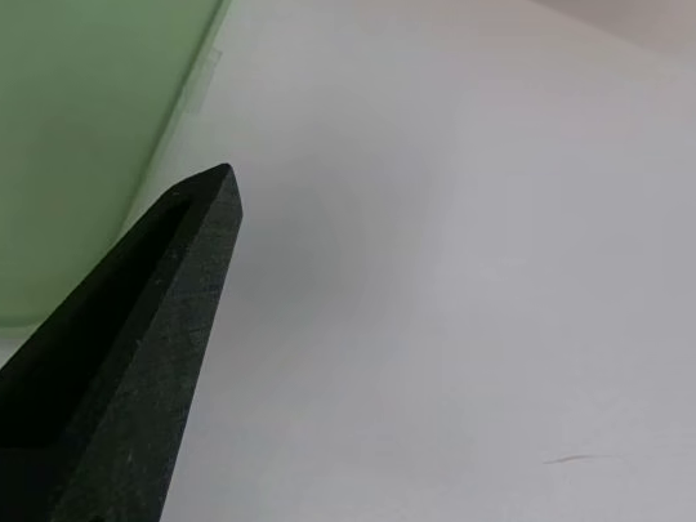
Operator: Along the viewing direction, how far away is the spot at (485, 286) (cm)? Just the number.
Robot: 36.1
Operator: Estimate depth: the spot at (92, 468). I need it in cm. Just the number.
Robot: 7.8
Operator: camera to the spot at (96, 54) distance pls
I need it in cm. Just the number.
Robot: 36.0
